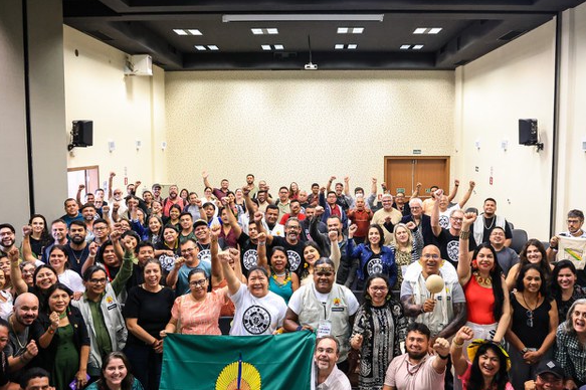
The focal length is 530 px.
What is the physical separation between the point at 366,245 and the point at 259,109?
10664 mm

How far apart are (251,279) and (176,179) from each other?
40.7 feet

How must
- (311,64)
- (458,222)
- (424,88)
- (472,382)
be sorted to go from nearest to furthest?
(472,382) → (458,222) → (311,64) → (424,88)

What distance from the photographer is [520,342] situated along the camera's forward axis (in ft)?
14.4

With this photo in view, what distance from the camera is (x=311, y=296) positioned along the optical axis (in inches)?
176

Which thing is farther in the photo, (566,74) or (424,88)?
(424,88)

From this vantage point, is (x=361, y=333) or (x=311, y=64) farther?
(x=311, y=64)

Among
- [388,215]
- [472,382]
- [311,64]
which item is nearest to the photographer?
[472,382]

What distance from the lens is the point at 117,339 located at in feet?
15.2

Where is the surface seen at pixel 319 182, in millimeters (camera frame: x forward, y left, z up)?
(16246, -804, 388)

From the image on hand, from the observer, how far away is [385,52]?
15.5 m

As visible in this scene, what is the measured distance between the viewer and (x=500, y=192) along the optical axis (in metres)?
12.3

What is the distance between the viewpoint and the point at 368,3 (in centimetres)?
861

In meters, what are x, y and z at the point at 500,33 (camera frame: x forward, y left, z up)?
(10.90, -4.31, 3.36)

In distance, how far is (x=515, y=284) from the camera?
15.3ft

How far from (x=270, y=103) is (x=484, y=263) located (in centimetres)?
1214

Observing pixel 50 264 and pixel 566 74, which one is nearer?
pixel 50 264

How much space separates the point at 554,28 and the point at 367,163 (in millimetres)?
7364

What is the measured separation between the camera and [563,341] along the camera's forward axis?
416 cm

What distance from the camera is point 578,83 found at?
28.9 feet

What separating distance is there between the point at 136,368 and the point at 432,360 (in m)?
2.43

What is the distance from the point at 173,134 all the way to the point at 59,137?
7779 mm

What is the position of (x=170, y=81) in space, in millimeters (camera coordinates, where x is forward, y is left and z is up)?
(16136, 3705, 3425)
